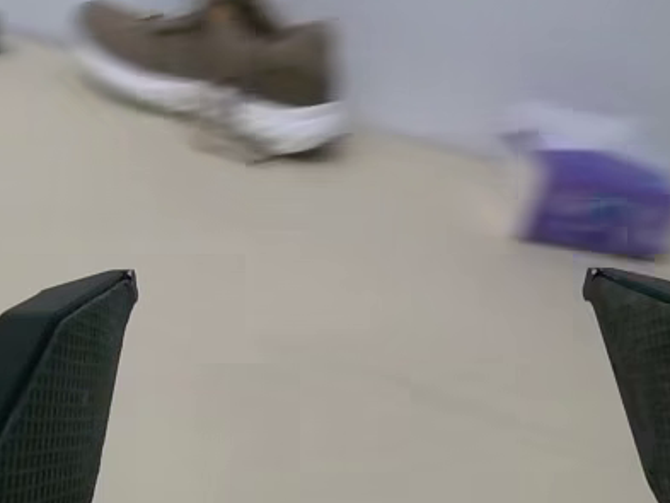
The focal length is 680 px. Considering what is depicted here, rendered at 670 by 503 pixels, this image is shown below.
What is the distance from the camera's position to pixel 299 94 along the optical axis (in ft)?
1.87

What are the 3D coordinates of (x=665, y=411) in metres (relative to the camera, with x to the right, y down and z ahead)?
(0.041, 0.020, 0.086)

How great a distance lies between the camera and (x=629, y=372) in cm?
9.6

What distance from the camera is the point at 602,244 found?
559 millimetres

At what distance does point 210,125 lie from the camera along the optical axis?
21.92 inches

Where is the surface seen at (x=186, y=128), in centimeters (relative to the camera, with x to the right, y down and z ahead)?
(-12.8, -10.6, 56.9)

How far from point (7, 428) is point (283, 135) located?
0.52m

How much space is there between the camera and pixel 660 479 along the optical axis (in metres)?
0.09

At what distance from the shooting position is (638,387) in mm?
94

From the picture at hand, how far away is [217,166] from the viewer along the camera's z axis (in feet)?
1.80

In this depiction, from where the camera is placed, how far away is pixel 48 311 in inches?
3.04

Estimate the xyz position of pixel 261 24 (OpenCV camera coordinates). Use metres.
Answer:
(-0.065, -0.200, 0.582)

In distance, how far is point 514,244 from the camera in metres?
0.55

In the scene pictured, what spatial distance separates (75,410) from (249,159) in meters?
0.49
